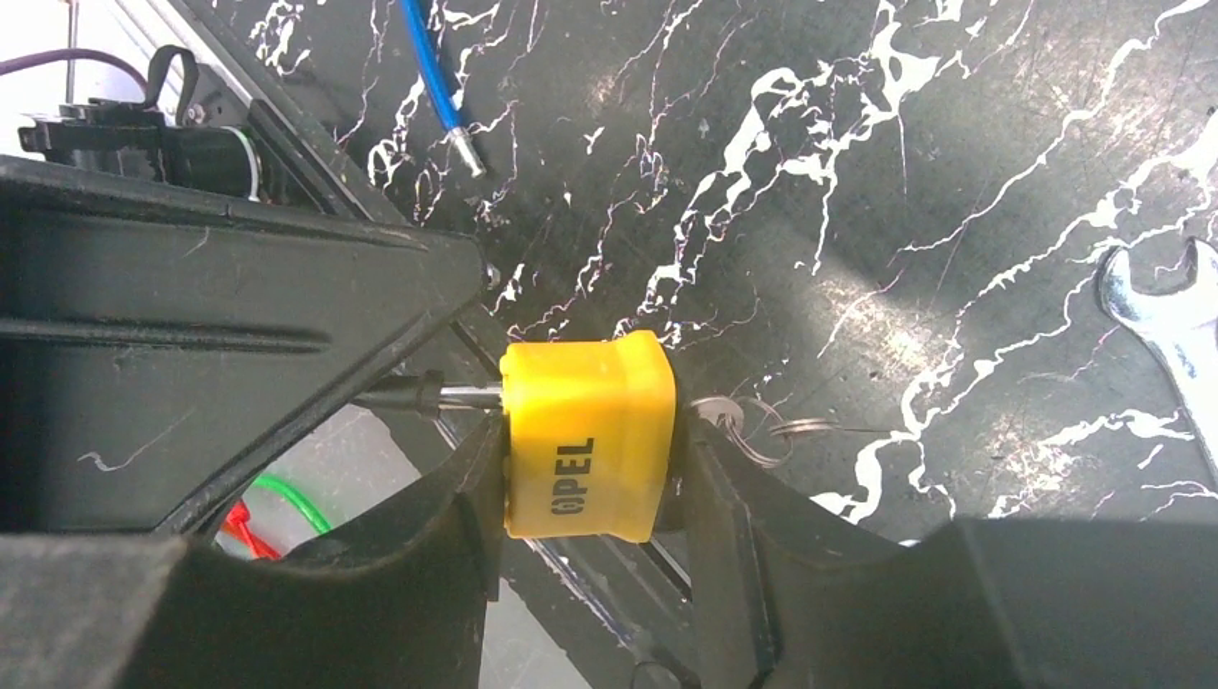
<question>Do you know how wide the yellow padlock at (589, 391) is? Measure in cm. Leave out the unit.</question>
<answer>3.4</answer>
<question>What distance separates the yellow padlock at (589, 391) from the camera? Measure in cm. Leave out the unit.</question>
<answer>12.7</answer>
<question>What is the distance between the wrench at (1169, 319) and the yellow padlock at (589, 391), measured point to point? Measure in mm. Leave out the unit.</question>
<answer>223</answer>
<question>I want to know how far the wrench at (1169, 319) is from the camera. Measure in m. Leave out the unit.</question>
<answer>0.218</answer>
